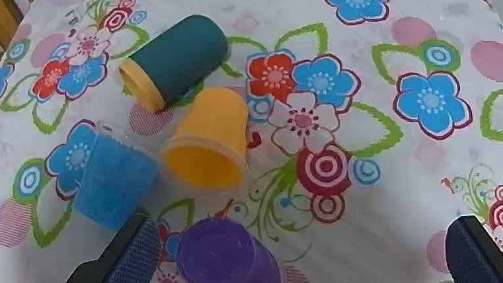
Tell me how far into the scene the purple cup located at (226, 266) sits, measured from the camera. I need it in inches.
About 9.4 in
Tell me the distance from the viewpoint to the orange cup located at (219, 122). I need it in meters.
About 0.326 m
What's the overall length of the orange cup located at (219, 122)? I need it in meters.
About 0.091 m
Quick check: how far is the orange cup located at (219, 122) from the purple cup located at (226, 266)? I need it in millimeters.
About 126 mm
